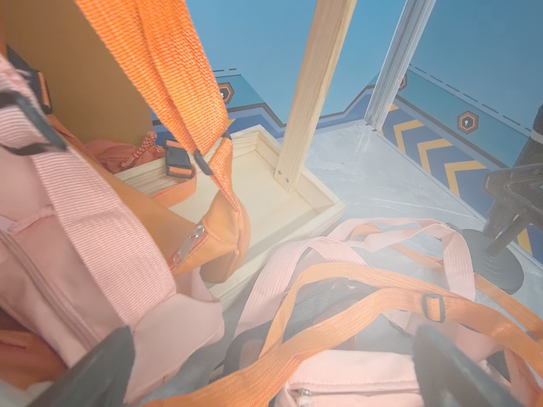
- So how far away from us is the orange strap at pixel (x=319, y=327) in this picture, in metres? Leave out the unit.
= 0.323
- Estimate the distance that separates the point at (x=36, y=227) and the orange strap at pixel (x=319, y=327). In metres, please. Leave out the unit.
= 0.292
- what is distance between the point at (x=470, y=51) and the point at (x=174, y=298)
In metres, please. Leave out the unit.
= 0.705
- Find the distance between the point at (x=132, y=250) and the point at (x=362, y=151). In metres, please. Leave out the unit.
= 0.600
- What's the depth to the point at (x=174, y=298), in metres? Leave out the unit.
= 0.200
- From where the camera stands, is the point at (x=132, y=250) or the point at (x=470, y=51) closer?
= point at (x=132, y=250)
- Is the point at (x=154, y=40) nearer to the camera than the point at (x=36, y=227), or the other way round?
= point at (x=154, y=40)
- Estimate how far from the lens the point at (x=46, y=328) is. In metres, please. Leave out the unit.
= 0.220
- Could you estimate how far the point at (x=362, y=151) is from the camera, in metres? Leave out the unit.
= 0.673
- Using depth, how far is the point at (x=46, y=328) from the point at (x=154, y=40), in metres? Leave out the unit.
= 0.208
